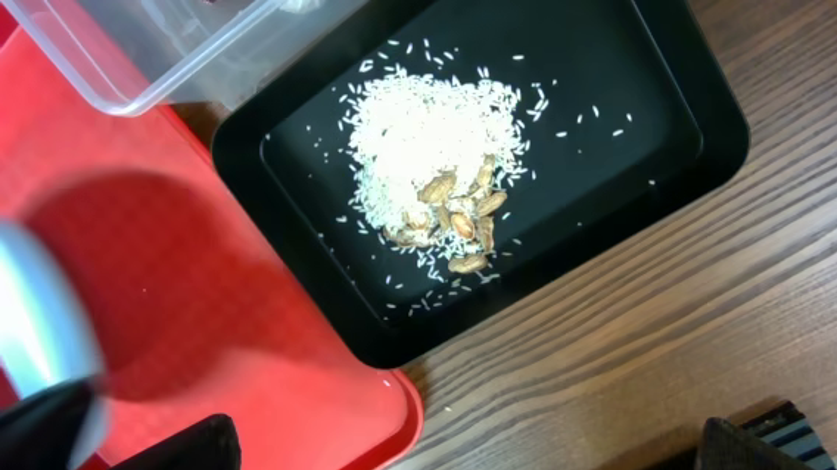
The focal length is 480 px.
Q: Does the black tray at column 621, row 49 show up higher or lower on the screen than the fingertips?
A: higher
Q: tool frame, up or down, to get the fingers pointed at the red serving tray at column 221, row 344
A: down
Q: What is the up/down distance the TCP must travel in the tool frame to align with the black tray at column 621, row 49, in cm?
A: 7.0 cm up
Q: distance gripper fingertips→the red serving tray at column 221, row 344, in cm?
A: ~33.5 cm
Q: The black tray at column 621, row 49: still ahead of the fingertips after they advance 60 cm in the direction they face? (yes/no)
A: no
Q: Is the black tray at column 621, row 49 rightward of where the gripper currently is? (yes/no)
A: yes
